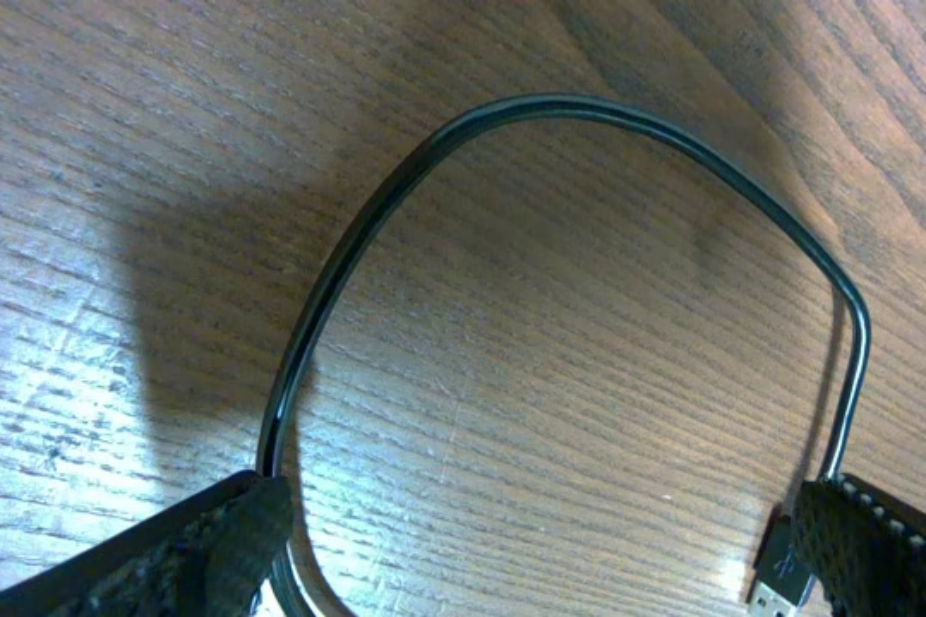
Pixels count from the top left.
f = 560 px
Q: How far is the small plug near (784, 576) in front of your fingers, counting only the direction they point (cm)?
A: ~4.2 cm
Q: Tell me the sideways distance I'd have to cover to line up with the small plug near (784, 576). Use cm.
A: Right 7.2 cm
